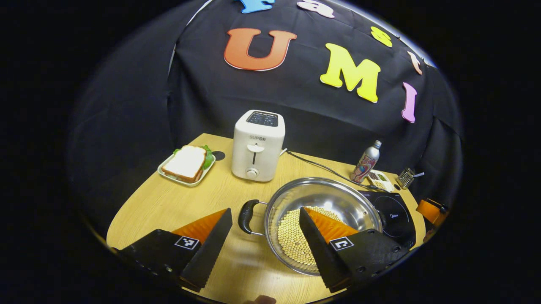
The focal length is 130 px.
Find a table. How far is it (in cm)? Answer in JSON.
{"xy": [160, 202], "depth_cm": 20.7}
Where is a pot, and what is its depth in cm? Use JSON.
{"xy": [334, 198], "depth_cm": 28.4}
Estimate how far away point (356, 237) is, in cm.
6.8
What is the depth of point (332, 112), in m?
0.55
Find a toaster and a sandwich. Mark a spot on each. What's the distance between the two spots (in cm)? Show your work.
Toaster: pixel (257, 145), depth ≈ 28.6 cm
Sandwich: pixel (185, 162), depth ≈ 29.3 cm
Offset in the image plane ≈ 19.1 cm
Depth offset = 29.3 - 28.6 = 0.7 cm
Distance = √(offset in the image plane² + depth offset²) = √(19.1² + 0.7²) = 19.1 cm
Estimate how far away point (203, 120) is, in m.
0.56
